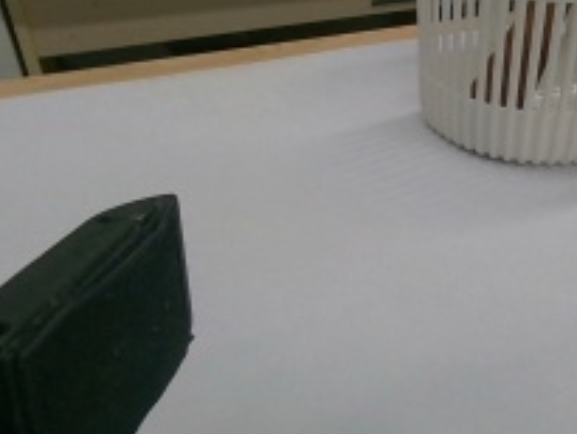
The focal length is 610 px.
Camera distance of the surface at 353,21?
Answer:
~157 centimeters.
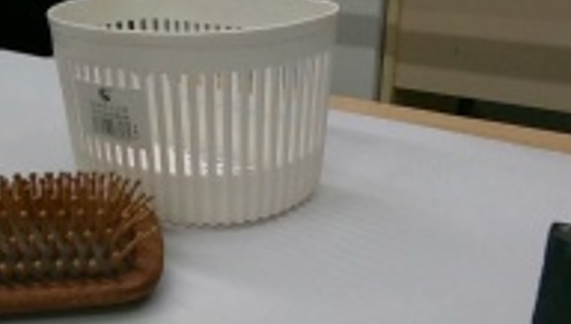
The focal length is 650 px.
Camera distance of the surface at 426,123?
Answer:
~55 centimeters.
